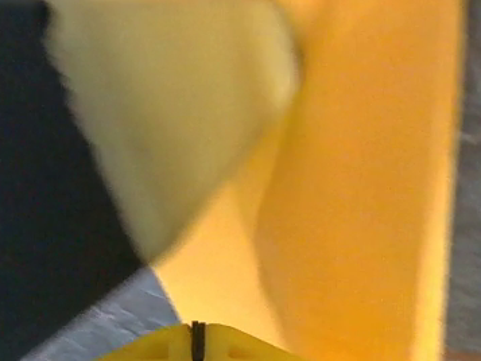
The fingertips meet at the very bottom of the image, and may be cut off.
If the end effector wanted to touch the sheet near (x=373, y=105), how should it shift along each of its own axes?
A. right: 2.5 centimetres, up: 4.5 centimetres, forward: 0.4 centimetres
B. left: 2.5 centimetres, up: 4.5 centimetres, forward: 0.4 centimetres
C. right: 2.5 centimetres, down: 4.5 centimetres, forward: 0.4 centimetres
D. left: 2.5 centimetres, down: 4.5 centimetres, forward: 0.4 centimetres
A.
